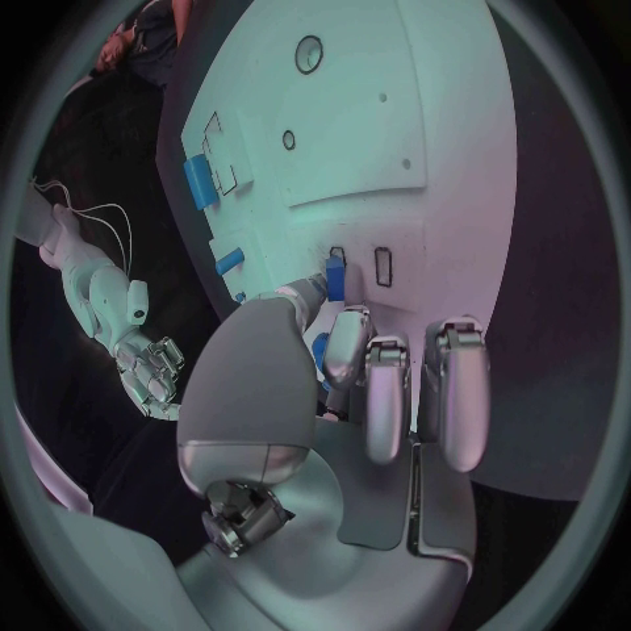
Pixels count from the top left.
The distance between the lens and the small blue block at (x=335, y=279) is 13.9 centimetres.
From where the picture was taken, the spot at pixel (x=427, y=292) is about 11.8 centimetres away.
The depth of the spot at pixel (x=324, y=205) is 12.9 centimetres.
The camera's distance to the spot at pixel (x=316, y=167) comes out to 11.3 centimetres.
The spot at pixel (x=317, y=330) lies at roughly 22.4 centimetres from the camera.
